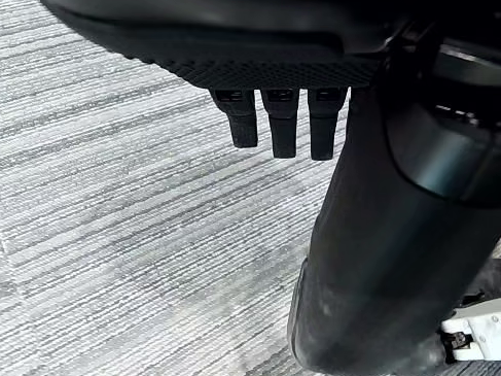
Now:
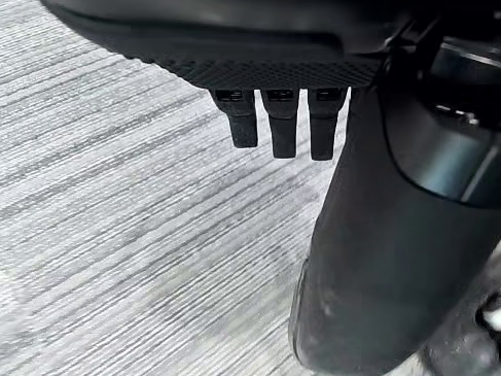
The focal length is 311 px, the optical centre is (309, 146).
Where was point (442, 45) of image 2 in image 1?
on the gripper
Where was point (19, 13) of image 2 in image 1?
out of view
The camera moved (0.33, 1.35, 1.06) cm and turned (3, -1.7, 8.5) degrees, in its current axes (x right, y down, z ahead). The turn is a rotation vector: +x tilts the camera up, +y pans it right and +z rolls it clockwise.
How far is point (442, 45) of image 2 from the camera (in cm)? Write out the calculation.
In image 1: it moves with the camera, so can't triangulate
Estimated depth ≈ 5.6 cm
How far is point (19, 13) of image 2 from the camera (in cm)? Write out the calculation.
In image 1: out of view, so can't triangulate
Estimated depth ≈ 33.9 cm
